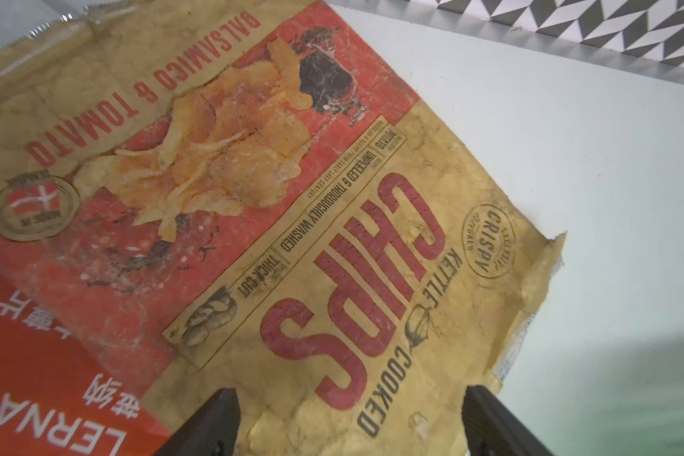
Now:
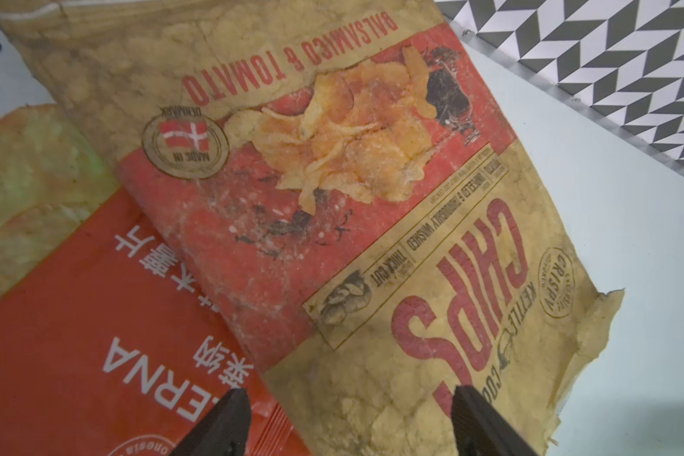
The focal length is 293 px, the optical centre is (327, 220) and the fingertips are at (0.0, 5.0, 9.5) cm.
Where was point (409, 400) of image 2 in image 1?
[288, 401]
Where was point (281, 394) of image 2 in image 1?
[160, 417]
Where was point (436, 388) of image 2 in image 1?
[319, 384]
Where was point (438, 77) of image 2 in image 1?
[311, 62]
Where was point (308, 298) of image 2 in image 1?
[168, 324]
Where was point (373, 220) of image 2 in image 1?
[241, 231]
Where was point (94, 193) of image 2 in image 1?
out of view
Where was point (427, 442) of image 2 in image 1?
[312, 438]
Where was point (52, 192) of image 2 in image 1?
out of view
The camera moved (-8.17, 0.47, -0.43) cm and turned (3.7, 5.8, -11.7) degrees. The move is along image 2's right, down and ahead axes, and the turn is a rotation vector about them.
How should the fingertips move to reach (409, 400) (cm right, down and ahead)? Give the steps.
Match in image 1: (288, 401)
Lens distortion: small
Without the rotation = (288, 401) rotated by (-3.7, -5.8, 11.7) degrees = (214, 418)
Parallax in x = 214 − 409 = -195 px
Pixels from centre = 214 − 327 = -113 px
Depth = (focal length × move right − pixels from centre × move ahead) ÷ parallax = (293 × (-8.17) − (-113) × (-0.43)) ÷ (-195) = (-2393.81 − 48.59) ÷ (-195) = -2442.4 ÷ (-195) = 12.5 cm
Right of the camera ≈ 3.5 cm
Down from the camera ≈ 7.2 cm
Offset = (right, down, depth) − fingertips = (3.5, 7.2, 12.5) − (0.0, 5.0, 9.5) = (3.5, 2.2, 3.0) cm
Between the fingers? no
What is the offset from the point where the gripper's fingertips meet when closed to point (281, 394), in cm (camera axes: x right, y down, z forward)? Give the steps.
Match in image 1: (160, 417)
Lens distortion: small
Without the rotation = (160, 417) rotated by (-3.7, -5.8, 11.7) degrees = (65, 416)
Parallax in x = 65 − 281 = -216 px
Pixels from centre = 65 − 327 = -262 px
Depth = (focal length × move right − pixels from centre × move ahead) ÷ parallax = (293 × (-8.17) − (-262) × (-0.43)) ÷ (-216) = (-2393.81 − 112.66) ÷ (-216) = -2506.47 ÷ (-216) = 11.6 cm
Right of the camera ≈ -1.8 cm
Down from the camera ≈ 6.5 cm
Offset = (right, down, depth) − fingertips = (-1.8, 6.5, 11.6) − (0.0, 5.0, 9.5) = (-1.8, 1.5, 2.1) cm
Between the fingers? no
